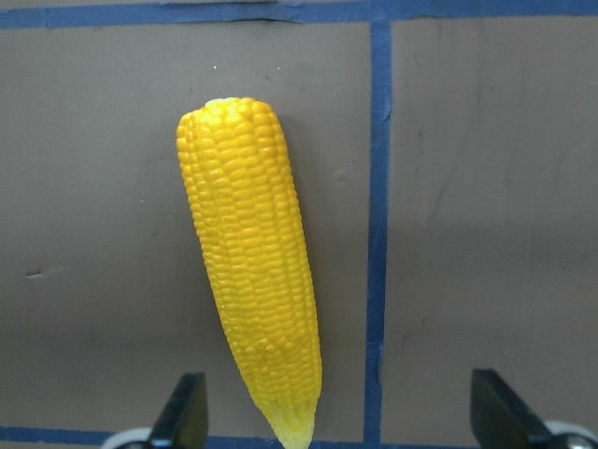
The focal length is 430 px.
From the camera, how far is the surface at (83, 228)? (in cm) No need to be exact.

24 centimeters

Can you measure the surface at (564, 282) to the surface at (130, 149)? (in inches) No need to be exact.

10 inches

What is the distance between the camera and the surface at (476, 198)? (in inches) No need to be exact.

9 inches

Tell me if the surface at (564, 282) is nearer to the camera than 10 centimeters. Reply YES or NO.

NO

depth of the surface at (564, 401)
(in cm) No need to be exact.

24 centimeters

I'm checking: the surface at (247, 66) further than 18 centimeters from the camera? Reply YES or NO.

YES

